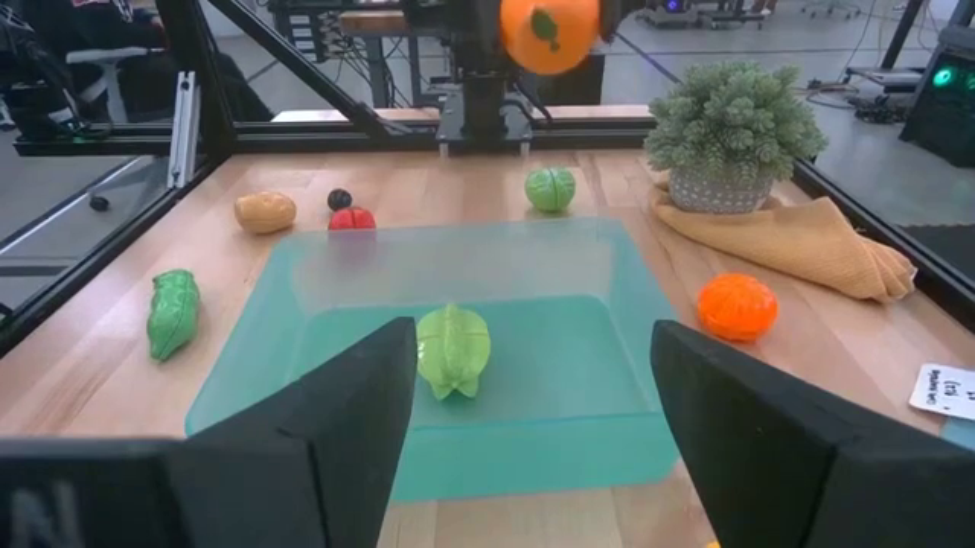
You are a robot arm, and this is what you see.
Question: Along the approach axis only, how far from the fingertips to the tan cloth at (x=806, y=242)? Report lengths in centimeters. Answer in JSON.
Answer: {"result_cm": 30.5}

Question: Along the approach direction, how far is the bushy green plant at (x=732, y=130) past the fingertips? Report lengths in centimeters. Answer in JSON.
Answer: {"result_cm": 33.1}

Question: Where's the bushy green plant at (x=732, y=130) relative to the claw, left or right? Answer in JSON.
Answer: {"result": "right"}

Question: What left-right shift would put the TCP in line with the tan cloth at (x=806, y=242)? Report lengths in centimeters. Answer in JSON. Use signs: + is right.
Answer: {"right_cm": 26.2}

